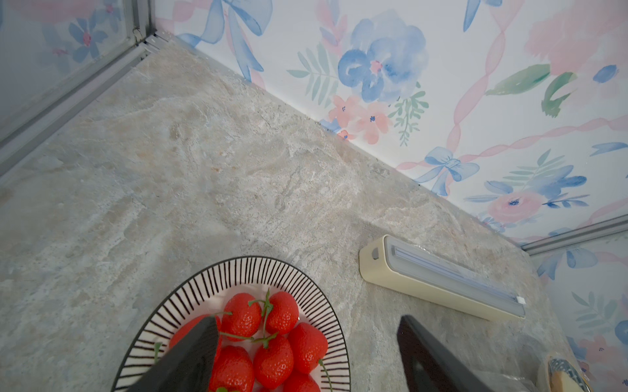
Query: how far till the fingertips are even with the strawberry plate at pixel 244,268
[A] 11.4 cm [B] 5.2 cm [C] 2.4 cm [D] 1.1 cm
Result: A
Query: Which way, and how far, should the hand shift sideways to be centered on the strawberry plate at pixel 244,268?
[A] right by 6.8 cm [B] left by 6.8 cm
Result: B
